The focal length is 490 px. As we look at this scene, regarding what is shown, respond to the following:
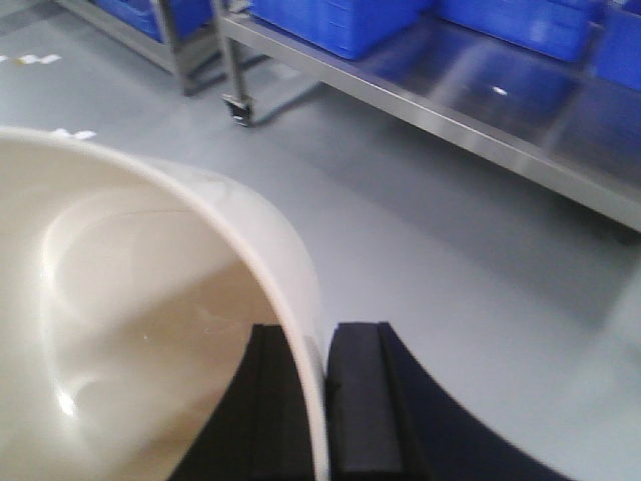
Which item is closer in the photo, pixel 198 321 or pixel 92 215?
pixel 92 215

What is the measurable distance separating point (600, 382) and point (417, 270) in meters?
0.472

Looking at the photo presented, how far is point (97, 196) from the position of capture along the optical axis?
168 mm

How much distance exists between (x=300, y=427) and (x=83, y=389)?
13.9cm

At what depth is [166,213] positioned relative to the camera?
0.179 meters

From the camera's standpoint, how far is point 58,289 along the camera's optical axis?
188 mm

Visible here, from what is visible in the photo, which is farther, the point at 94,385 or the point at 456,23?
the point at 456,23

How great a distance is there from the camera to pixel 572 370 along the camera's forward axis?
3.647ft

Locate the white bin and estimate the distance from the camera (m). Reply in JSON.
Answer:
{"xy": [139, 301], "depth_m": 0.195}

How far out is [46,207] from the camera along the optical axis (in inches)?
6.63

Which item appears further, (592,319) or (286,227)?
(592,319)

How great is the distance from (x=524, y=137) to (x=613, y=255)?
52.3 cm

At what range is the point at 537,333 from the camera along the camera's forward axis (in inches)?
46.32

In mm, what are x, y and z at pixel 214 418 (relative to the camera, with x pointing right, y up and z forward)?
(-18, -34, 86)

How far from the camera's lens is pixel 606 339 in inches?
45.26

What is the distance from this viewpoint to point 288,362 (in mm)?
102

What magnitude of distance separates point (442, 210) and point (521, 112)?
1.406ft

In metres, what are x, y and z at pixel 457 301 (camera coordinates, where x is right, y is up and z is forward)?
(0.342, -0.192, 1.240)
